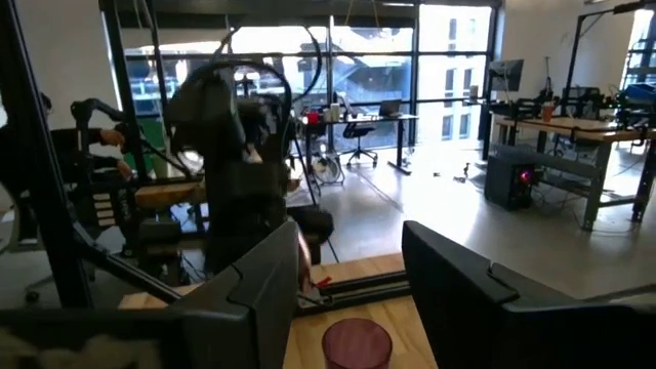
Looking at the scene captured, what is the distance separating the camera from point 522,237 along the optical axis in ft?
9.068

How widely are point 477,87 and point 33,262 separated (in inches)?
212.68

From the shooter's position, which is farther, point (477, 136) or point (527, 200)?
point (477, 136)

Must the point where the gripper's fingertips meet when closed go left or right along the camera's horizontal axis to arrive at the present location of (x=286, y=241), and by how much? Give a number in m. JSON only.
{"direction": "left", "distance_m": 0.021}

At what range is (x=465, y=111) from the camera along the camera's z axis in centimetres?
525.7

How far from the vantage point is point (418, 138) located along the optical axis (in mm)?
5309

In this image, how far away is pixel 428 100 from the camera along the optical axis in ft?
16.802

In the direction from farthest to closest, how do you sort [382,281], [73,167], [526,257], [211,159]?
[526,257] > [73,167] > [382,281] > [211,159]

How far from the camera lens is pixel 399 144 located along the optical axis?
483.7 centimetres

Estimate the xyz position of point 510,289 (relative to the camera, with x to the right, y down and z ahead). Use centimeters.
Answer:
(3.5, 2.0, 6.3)

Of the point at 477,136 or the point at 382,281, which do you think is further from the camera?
the point at 477,136

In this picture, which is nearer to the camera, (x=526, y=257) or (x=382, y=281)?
(x=382, y=281)

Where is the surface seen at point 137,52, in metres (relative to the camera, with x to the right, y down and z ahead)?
(-2.395, -1.648, 4.230)

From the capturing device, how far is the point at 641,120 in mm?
2819

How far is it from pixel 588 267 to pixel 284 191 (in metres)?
2.816

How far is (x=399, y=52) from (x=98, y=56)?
3828 millimetres

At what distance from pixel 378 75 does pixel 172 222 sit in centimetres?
506.5

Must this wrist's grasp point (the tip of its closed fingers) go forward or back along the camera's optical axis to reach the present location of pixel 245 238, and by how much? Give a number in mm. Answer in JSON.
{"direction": "forward", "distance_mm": 202}

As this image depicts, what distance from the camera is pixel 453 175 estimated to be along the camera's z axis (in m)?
4.389

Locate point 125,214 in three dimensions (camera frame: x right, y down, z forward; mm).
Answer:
(-974, 161, 1617)

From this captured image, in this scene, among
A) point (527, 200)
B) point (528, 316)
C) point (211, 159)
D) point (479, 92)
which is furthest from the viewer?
point (479, 92)

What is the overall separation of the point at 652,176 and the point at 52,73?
562.6 centimetres

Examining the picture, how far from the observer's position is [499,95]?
4.058m

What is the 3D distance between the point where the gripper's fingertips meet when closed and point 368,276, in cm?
74.1

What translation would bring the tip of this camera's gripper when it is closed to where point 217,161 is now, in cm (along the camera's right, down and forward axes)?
(-11.6, -3.8, 21.7)

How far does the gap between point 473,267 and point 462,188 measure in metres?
4.199

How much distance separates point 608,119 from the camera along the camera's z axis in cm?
315.9
